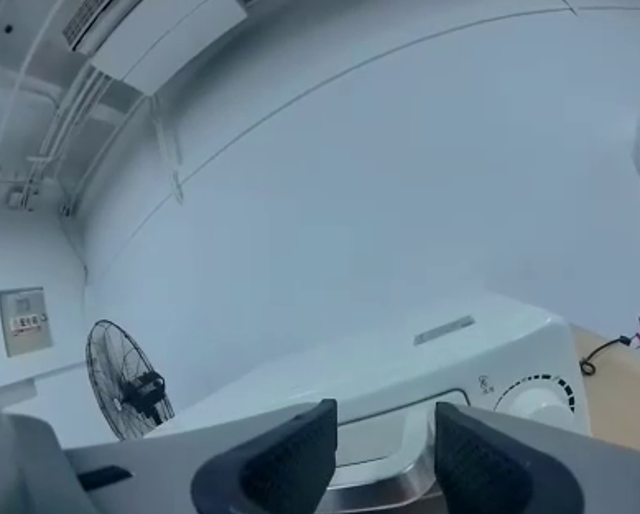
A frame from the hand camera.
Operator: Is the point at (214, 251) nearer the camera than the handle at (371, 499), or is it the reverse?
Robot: The handle at (371, 499).
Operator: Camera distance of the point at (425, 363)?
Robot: ~133 mm.
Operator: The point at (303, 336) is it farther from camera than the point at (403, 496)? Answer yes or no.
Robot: Yes.
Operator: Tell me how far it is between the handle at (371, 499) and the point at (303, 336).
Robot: ~1071 mm.
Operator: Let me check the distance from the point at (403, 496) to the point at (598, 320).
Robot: ~1224 mm.
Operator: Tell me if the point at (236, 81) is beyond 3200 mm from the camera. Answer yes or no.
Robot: No.
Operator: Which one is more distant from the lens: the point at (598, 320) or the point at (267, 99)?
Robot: The point at (267, 99).
